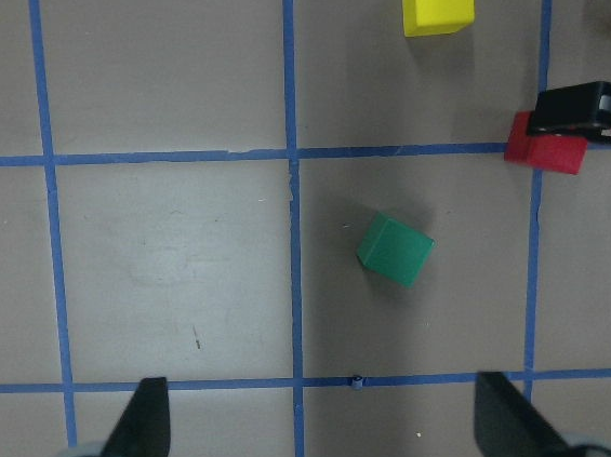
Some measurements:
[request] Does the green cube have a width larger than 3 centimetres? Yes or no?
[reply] Yes.
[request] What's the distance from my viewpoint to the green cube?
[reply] 45.1 centimetres.
